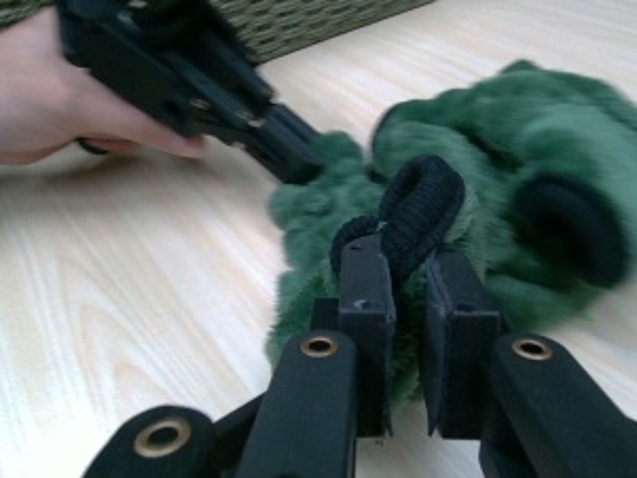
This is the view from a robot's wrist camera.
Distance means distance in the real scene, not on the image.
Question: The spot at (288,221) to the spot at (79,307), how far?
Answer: 4.3 inches.

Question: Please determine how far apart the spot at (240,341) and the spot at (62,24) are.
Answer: 6.1 inches.

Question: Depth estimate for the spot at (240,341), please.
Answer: 8.1 inches.

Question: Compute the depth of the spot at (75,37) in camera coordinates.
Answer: 8.0 inches.

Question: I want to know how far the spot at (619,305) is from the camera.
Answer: 7.6 inches.

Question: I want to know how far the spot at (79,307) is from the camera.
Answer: 9.1 inches.

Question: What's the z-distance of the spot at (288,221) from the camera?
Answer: 8.6 inches.

